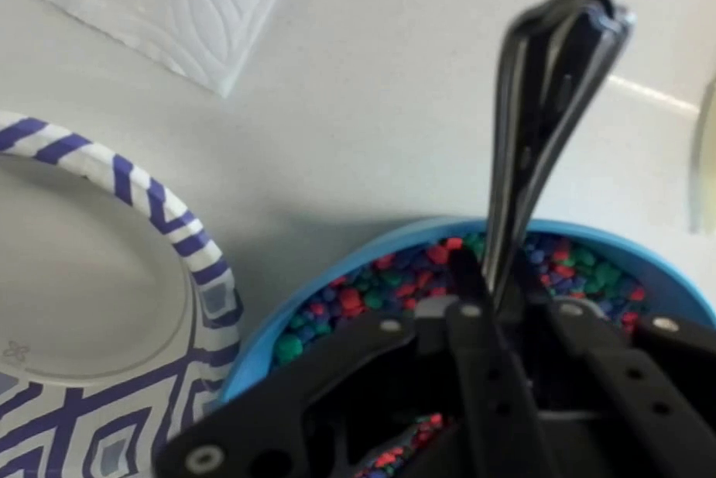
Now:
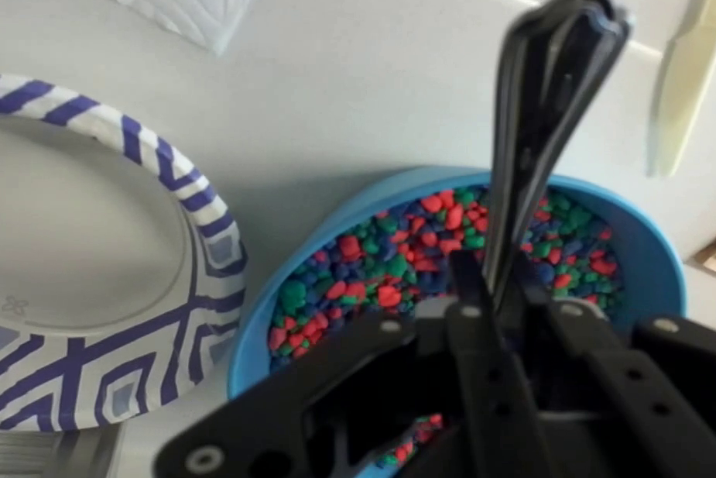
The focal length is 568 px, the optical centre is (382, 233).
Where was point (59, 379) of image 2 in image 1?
[51, 431]
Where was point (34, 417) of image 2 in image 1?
[21, 472]
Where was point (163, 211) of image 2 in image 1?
[159, 258]
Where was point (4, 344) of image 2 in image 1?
[1, 391]
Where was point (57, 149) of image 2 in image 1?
[61, 191]
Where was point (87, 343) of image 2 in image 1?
[84, 394]
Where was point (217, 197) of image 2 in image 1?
[210, 242]
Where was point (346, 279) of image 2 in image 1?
hidden
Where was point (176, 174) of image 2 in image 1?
[168, 216]
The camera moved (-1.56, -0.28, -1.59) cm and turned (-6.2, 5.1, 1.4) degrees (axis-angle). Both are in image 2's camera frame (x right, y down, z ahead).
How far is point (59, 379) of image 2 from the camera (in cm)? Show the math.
Match in image 1: (51, 431)
Lens distortion: small
With the camera's turn undone = (51, 431) rotated by (6.2, -5.1, -1.4) degrees = (-4, 382)
Parallax in x = -4 - 59 = -63 px
Pixels from centre = -4 - 382 = -386 px
Depth = (focal length · move right - pixels from centre · move ahead) / parallax = (568 · (-1.56) - (-386) · (-1.59)) / (-63) = (-886.08 - 613.74) / (-63) = -1499.82 / (-63) = 23.8 cm
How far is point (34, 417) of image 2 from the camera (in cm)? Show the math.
Match in image 1: (21, 472)
Lens distortion: small
With the camera's turn undone = (21, 472) rotated by (6.2, -5.1, -1.4) degrees = (-32, 424)
Parallax in x = -32 - 34 = -66 px
Pixels from centre = -32 - 382 = -414 px
Depth = (focal length · move right - pixels from centre · move ahead) / parallax = (568 · (-1.56) - (-414) · (-1.59)) / (-66) = (-886.08 - 658.26) / (-66) = -1544.34 / (-66) = 23.4 cm
